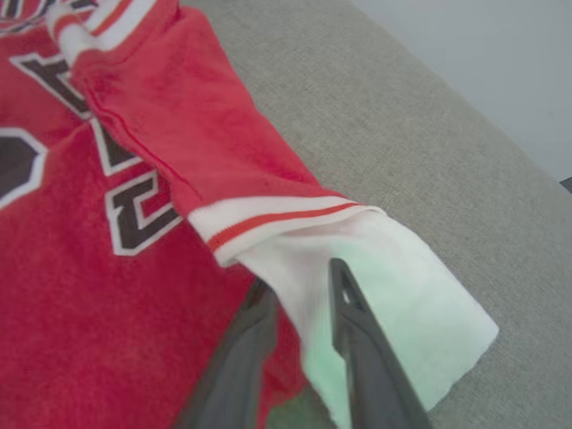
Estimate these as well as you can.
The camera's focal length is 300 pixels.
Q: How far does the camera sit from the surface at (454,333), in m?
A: Approx. 0.127 m.
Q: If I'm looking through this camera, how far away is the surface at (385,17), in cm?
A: Approx. 39.9 cm.
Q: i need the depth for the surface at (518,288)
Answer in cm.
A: Approx. 19.3 cm.
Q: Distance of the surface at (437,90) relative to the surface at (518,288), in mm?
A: Approx. 163 mm.
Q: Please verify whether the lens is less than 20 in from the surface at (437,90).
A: Yes.
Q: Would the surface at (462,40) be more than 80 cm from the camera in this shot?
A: No.
